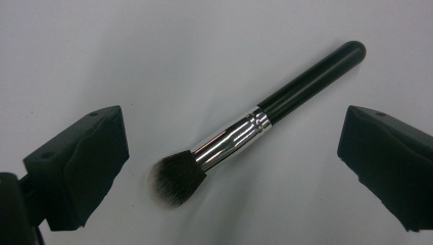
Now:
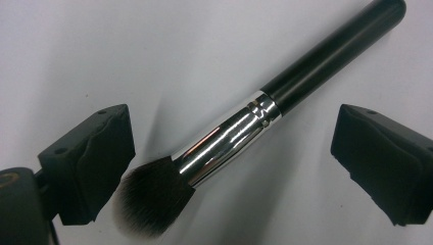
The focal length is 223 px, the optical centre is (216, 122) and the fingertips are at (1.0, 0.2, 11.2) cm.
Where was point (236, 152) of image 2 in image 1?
[237, 149]
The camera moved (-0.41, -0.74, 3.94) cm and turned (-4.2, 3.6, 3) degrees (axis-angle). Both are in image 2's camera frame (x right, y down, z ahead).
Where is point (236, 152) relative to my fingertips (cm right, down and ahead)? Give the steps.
Same point in image 1: (237, 149)
Lens distortion: small
With the camera's turn undone = (237, 149) rotated by (4.2, -3.6, -3) degrees = (224, 132)
Parallax in y = 132 − 152 = -20 px
Pixels from centre = 132 − 122 = 10 px
Depth = (focal length × move down − pixels from centre × move ahead) / parallax = (223 × (-0.74) − 10 × 3.94) / (-20) = (-165.02 − 39.4) / (-20) = -204.42 / (-20) = 10.2 cm
Right of the camera = (x − centre x) × depth / focal length = (236 − 216) × 10.2 / 223 = 0.9 cm
Down from the camera = (y − centre y) × depth / focal length = (152 − 122) × 10.2 / 223 = 1.4 cm
From the fingertips = (right, down, depth) − fingertips = (0.9, 1.4, 10.2) − (1.0, 0.2, 11.2) = (-0.1, 1.2, -1.0) cm
Would the fingertips close on that exact spot? yes
